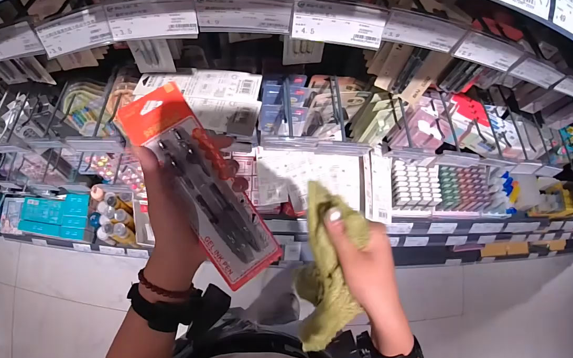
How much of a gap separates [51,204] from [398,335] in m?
1.39

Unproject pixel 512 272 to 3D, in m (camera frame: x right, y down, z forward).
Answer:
(1.340, 0.507, 1.475)

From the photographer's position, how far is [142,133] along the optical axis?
0.28 m

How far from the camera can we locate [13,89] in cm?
52.6

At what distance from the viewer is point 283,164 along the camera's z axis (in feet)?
2.51

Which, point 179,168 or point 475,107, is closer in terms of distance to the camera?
point 179,168

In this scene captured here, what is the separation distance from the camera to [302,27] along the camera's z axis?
0.25 meters

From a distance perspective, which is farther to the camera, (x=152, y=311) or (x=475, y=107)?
(x=475, y=107)

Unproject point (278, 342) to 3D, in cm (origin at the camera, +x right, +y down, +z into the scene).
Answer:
(-0.4, 21.7, 39.2)

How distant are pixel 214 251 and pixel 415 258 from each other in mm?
1212

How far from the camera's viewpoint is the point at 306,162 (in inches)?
30.00

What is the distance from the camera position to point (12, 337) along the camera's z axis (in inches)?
41.03

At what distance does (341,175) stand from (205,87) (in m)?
0.39

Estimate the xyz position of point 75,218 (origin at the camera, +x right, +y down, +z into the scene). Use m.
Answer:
(-0.858, 0.160, 1.108)

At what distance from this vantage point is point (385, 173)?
0.76 m

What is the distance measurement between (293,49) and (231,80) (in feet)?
0.37

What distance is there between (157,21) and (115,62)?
0.41 meters

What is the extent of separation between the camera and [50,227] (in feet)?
3.49

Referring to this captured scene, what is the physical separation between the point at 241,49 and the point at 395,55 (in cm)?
30.8

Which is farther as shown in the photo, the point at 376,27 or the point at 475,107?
the point at 475,107

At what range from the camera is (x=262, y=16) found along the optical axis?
243 mm
